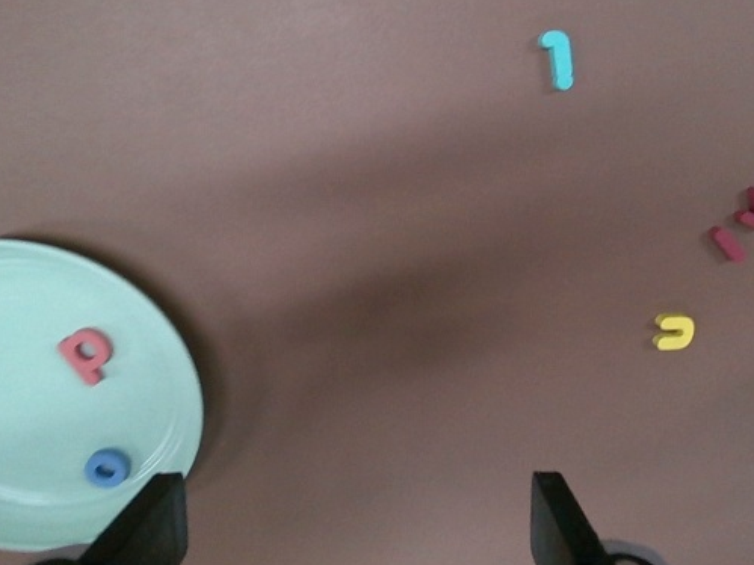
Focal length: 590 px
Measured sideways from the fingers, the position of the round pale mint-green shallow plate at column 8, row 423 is two hundred twenty-seven millimetres left.
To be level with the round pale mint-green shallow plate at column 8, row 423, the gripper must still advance one hundred eighty-four millimetres.
